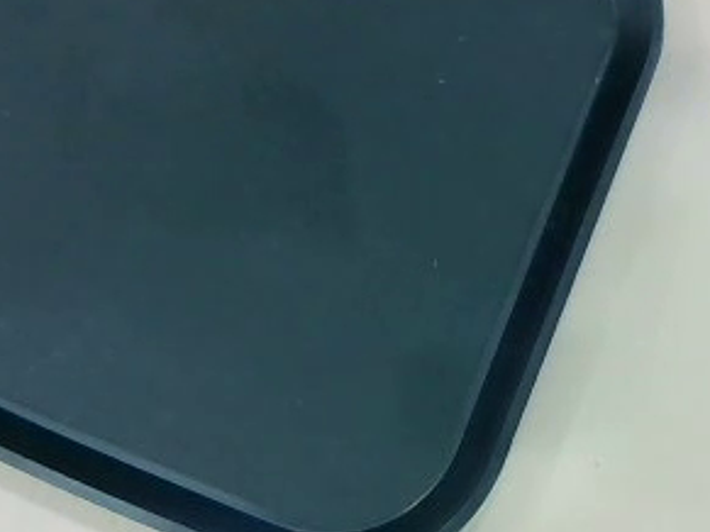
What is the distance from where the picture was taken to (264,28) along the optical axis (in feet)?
1.02

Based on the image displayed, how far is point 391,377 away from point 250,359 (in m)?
0.05

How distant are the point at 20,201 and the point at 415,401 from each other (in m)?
0.16

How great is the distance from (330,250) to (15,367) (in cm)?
11.7

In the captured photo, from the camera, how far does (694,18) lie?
322 millimetres

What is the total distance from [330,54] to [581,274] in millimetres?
119

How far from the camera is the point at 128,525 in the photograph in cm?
28.9

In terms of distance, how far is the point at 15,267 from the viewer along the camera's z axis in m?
0.29

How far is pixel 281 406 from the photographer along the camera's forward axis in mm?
293

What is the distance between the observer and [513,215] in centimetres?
30.5

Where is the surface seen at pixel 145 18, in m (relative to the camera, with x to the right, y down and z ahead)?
(-0.078, -0.090, 0.309)

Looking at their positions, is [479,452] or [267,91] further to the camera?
[267,91]

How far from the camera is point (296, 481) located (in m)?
0.29

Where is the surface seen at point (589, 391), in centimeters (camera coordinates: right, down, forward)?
(8.2, 4.4, 30.2)

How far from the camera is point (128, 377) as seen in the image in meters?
0.29

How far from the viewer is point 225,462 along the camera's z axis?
289 mm

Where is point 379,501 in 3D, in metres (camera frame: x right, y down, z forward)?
(0.007, 0.079, 0.290)

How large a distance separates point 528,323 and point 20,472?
18.3cm

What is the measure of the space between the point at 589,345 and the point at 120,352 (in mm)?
163
